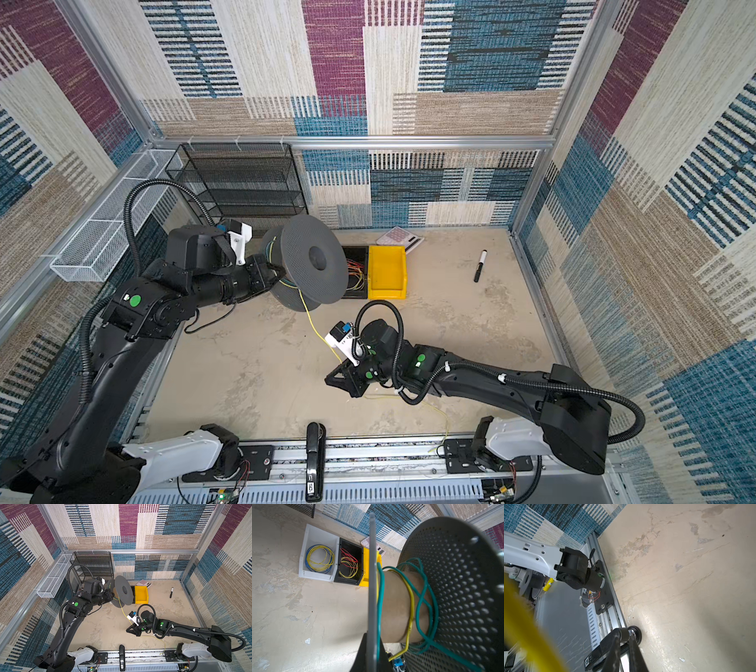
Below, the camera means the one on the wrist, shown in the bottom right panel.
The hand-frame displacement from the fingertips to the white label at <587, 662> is 3 in to the left, 7 in down and 3 in forward.
